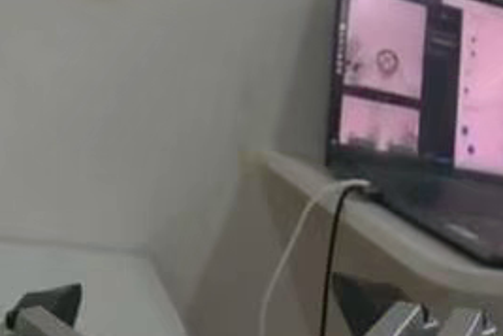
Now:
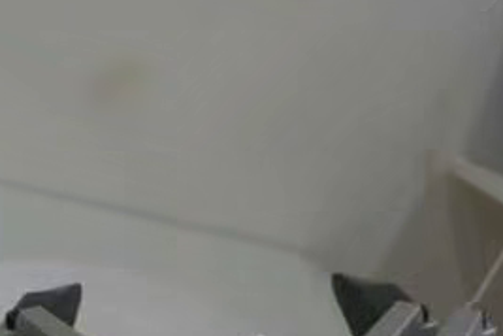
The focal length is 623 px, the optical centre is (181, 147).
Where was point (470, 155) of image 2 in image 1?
[278, 147]
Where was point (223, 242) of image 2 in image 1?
[46, 254]
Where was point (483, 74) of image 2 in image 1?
[281, 69]
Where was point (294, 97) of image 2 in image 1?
[104, 105]
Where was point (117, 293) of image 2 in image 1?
out of view
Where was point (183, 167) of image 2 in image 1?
[0, 184]
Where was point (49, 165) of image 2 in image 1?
out of view
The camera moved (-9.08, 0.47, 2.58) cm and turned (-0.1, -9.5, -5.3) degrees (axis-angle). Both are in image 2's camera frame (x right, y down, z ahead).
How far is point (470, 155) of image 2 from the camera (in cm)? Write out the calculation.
Same point in image 1: (278, 147)
Lens distortion: small
Without the rotation = (278, 147) rotated by (0.1, 9.5, 5.3) degrees = (387, 160)
Parallax in x = 387 - 470 = -83 px
Pixels from centre = 387 - 181 = 206 px
Depth = (focal length * move right - pixels from centre * move ahead) / parallax = (623 * (-9.08) - 206 * 2.58) / (-83) = (-5656.84 - 531.48) / (-83) = -6188.32 / (-83) = 74.6 cm
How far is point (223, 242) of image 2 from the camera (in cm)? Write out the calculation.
Same point in image 1: (46, 254)
Lens distortion: small
Without the rotation = (46, 254) rotated by (0.1, 9.5, 5.3) degrees = (142, 243)
Parallax in x = 142 - 223 = -81 px
Pixels from centre = 142 - 181 = -39 px
Depth = (focal length * move right - pixels from centre * move ahead) / parallax = (623 * (-9.08) - (-39) * 2.58) / (-81) = (-5656.84 - (-100.62)) / (-81) = -5556.22 / (-81) = 68.6 cm
